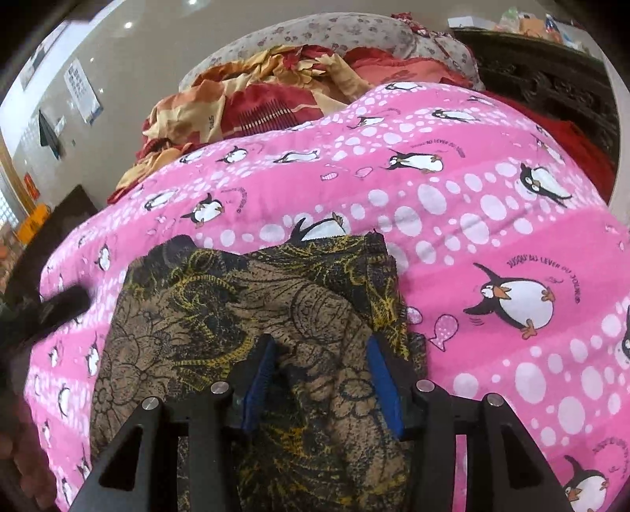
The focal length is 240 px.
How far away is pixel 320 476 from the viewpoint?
2.99 inches

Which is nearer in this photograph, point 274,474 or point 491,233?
point 274,474

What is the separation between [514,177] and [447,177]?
59 millimetres

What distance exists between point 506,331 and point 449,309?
1.47 inches

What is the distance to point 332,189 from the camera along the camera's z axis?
7.06 inches

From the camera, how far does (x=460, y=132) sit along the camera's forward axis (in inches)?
6.73

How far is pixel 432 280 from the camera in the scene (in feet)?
0.433

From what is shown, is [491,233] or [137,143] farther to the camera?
[137,143]

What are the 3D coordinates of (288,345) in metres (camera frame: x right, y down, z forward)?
(-0.014, 0.034, 0.116)

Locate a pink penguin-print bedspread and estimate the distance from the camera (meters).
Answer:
(472,220), 0.134 meters

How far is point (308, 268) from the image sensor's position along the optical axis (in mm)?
139

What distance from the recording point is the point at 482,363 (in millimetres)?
97

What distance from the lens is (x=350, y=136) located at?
9.49 inches

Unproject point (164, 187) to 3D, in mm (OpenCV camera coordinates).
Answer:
(-226, -132, 288)

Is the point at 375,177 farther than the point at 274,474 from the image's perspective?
Yes

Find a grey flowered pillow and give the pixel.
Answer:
[335, 35]

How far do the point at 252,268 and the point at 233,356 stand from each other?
5.5 centimetres

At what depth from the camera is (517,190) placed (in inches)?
4.87

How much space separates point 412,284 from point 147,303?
0.186m
